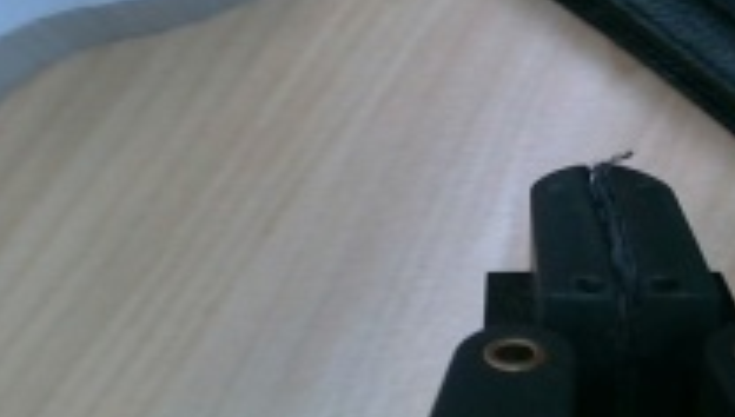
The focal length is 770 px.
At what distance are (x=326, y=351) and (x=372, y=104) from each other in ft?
0.194

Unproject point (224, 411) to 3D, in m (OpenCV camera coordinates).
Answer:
(-0.030, 0.044, 0.177)

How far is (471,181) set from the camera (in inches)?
6.98

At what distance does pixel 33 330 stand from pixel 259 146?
2.58 inches

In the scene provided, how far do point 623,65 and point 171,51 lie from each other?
0.113m

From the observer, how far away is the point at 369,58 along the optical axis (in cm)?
19.2

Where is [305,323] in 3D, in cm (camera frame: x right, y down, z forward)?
(-1.3, 2.6, 17.8)

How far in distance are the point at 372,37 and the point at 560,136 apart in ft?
0.176

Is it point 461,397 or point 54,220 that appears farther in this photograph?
point 54,220

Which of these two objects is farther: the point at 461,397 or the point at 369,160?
the point at 369,160

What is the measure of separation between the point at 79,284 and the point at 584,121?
0.405 ft

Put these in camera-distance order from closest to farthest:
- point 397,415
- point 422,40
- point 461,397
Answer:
point 461,397, point 397,415, point 422,40

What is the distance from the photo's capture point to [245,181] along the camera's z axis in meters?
0.191

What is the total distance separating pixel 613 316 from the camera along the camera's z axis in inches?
3.05

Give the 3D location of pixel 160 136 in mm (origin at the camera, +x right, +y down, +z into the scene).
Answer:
(-49, -18, 199)

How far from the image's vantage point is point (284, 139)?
0.191m

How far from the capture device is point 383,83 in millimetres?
189

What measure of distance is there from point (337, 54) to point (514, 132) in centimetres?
4.9

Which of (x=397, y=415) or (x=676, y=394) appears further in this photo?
(x=397, y=415)

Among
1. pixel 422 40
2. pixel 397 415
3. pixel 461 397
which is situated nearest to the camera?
pixel 461 397

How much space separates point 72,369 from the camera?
0.619ft

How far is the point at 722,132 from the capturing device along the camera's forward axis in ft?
0.544

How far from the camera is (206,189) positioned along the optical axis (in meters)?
0.193
